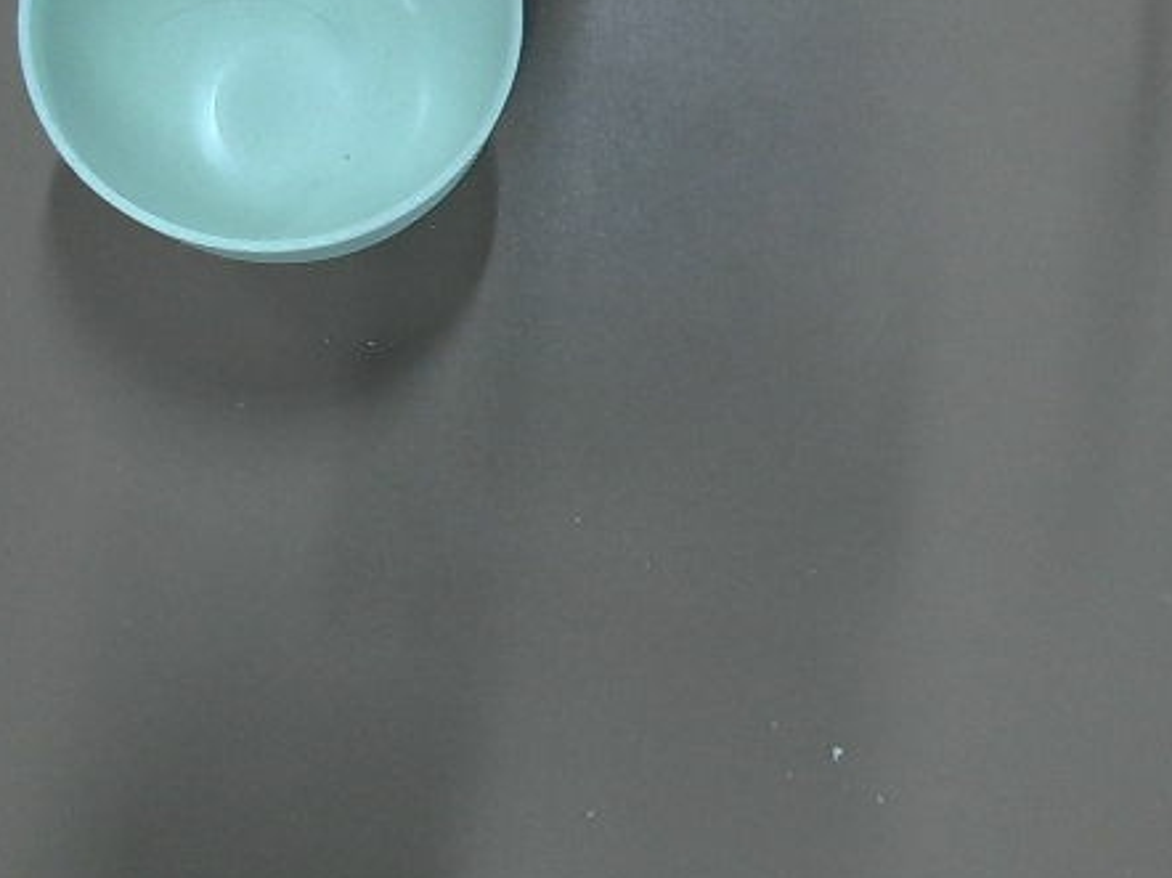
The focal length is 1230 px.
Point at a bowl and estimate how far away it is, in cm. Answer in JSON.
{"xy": [269, 38], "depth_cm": 38.2}
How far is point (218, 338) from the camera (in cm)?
37.1
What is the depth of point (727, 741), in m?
0.353
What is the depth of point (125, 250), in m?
0.375
